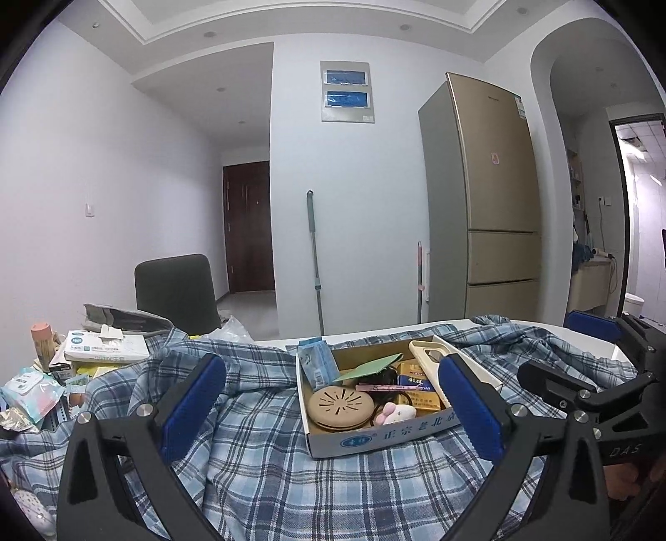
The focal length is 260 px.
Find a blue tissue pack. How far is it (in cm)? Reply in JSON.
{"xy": [317, 362], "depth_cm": 33.8}
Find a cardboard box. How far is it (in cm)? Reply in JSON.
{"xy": [374, 438], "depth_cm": 21.7}
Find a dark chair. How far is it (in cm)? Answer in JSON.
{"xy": [175, 291], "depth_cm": 89.5}
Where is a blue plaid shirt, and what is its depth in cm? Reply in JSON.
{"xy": [266, 457], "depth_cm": 21.0}
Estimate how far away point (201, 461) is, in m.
0.178
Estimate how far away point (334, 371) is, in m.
0.338
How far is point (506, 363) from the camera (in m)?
0.349
